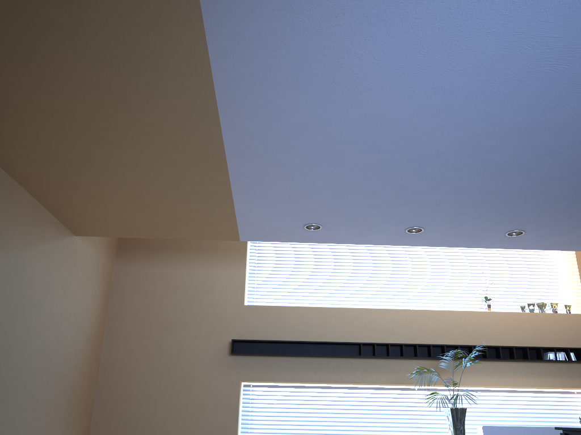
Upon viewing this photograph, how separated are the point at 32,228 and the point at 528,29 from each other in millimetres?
4835

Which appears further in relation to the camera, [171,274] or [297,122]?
[171,274]

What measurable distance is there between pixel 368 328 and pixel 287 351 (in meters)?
1.30

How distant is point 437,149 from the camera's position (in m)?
4.15

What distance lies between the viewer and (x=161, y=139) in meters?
4.08

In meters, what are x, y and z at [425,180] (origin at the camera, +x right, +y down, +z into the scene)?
(1.26, -0.47, 4.71)

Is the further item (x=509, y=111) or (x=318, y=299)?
(x=318, y=299)

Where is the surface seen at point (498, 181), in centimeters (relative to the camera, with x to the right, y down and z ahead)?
(194, -46, 469)

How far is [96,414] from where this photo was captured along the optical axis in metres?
7.23

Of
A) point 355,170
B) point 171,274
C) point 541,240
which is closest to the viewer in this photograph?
point 355,170

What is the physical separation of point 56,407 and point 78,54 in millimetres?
4548

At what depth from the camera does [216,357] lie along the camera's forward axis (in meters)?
7.57

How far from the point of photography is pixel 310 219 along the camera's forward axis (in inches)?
224

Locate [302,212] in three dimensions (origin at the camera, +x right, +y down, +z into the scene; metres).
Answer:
(0.13, -0.20, 5.49)

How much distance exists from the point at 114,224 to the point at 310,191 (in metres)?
2.50

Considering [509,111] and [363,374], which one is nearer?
[509,111]

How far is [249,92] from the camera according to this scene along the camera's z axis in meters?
3.46

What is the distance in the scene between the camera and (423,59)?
10.2ft

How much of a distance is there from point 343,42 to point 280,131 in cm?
109

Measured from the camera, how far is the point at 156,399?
7.34 m

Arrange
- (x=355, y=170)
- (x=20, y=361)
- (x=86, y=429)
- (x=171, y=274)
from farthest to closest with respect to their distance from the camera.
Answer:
1. (x=171, y=274)
2. (x=86, y=429)
3. (x=20, y=361)
4. (x=355, y=170)

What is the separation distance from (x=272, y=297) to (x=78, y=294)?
3032mm

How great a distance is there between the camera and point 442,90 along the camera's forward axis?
11.1 ft
